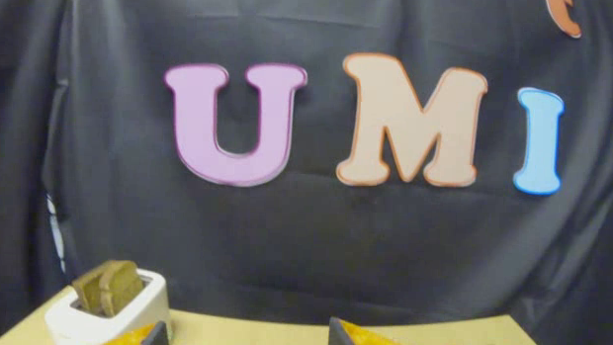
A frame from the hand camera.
pixel (282,343) camera depth: 52.7 centimeters
pixel (286,234) depth (from camera): 71.2 centimeters
pixel (0,93) distance to camera: 46.7 centimeters
closer to camera (pixel (176,328) vs pixel (271,118)): pixel (176,328)
range pixel (0,93) to pixel (286,234): 78.6 centimeters
lens-to-pixel (501,322) distance: 62.3 centimeters
